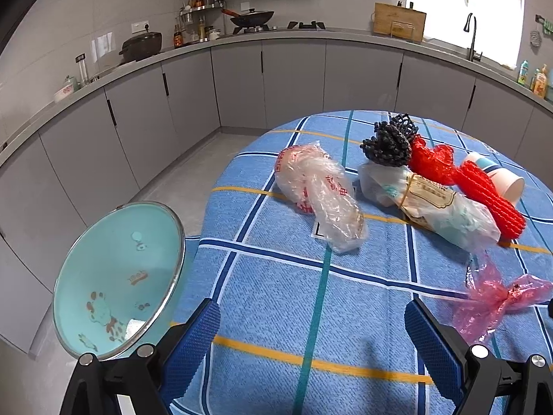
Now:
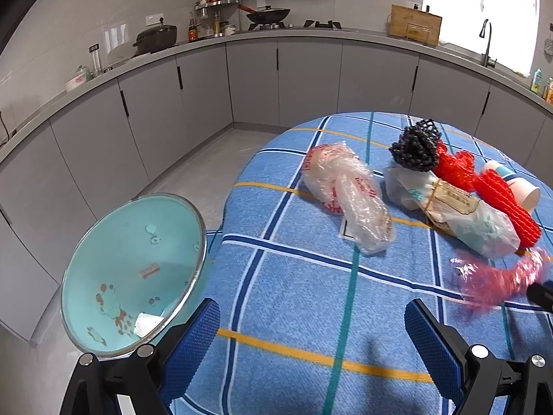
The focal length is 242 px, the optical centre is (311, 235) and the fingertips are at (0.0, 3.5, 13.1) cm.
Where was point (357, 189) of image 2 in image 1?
[328, 188]
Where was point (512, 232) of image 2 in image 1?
[491, 224]
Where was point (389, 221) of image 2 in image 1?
[360, 219]
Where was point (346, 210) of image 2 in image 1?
[316, 210]
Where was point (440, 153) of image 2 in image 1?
[417, 147]
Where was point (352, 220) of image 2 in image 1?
[322, 219]
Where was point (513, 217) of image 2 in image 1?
[495, 209]
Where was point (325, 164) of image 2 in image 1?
[294, 165]
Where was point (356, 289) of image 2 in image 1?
[327, 288]
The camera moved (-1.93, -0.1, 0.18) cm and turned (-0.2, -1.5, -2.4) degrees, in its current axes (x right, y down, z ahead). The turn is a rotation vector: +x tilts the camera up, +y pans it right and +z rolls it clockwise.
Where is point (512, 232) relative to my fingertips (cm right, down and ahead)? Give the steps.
Same point in image 1: (491, 224)
Lens distortion: too large to triangulate
Estimated depth ≈ 16.6 cm
Right of the camera ≈ 18.5 cm
Down from the camera ≈ -0.3 cm
From the fingertips = (right, down, depth) − fingertips = (18.5, -0.3, 16.6) − (0.0, 3.5, 13.1) = (18.5, -3.8, 3.5) cm
Is that point where the fingertips would close? no
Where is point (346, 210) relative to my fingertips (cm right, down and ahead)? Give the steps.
Same point in image 1: (316, 210)
Lens distortion: small
With the camera's turn undone = (316, 210) rotated by (0.2, 1.5, 2.4) degrees = (323, 209)
Parallax in x = 323 − 346 = -23 px
Pixels from centre = 323 − 311 = 12 px
Depth = (focal length × move right − pixels from centre × move ahead) / parallax = (242 × (-1.93) − 12 × 0.18) / (-23) = (-467.06 − 2.16) / (-23) = -469.22 / (-23) = 20.4 cm
Right of the camera = (x − centre x) × depth / focal length = (346 − 311) × 20.4 / 242 = 3.0 cm
Down from the camera = (y − centre y) × depth / focal length = (210 − 235) × 20.4 / 242 = -2.1 cm
From the fingertips = (right, down, depth) − fingertips = (3.0, -2.1, 20.4) − (0.0, 3.5, 13.1) = (3.0, -5.6, 7.3) cm
Is that point where the fingertips would close? no
